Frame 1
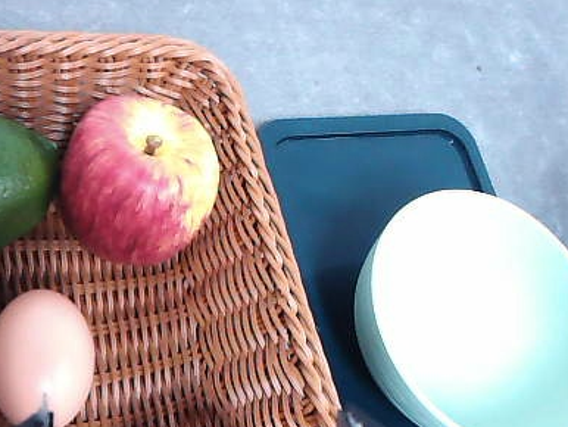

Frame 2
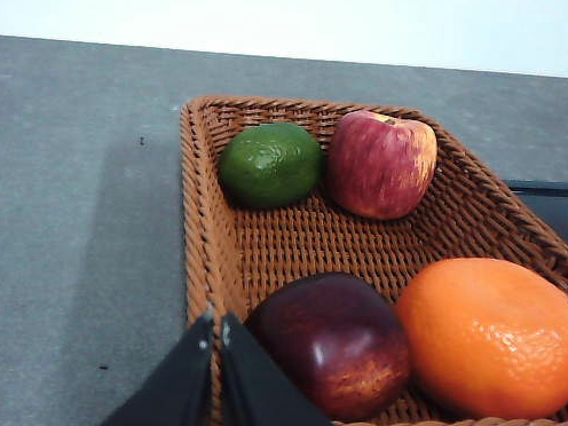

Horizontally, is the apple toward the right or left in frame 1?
left
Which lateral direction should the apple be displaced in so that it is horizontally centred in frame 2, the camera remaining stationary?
left
